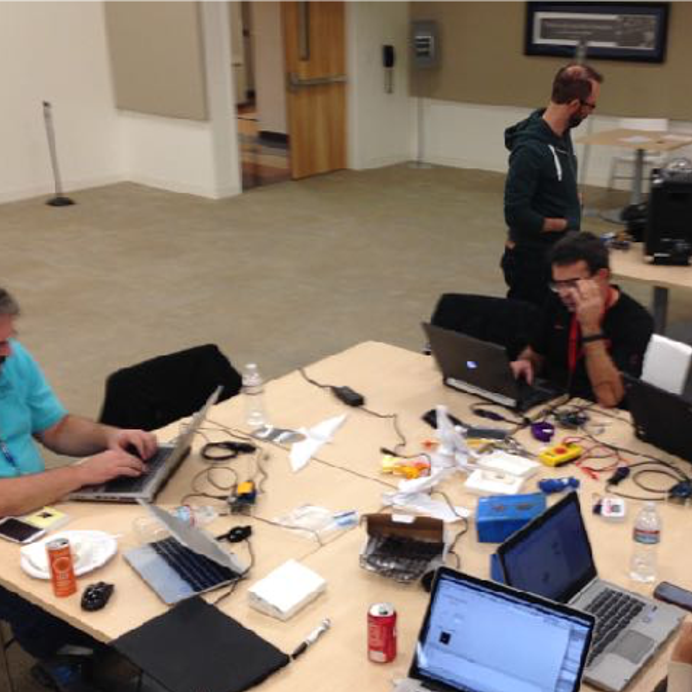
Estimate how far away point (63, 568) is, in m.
1.939
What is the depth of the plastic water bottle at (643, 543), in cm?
215.6
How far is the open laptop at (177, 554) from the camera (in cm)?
202.1
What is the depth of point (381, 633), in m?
1.767
